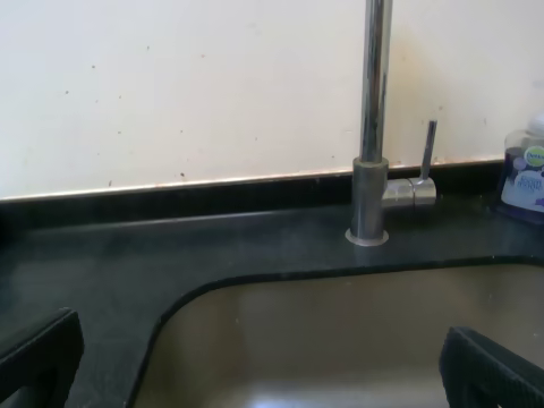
- From this vantage point, how far off is the pale wall @ (184, 78)?
- roughly 0.447 m
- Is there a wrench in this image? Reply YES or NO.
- NO
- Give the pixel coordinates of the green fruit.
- no green fruit in this image
- Let me check the distance from pixel (79, 84) to pixel (0, 93).
- roughly 0.100 m
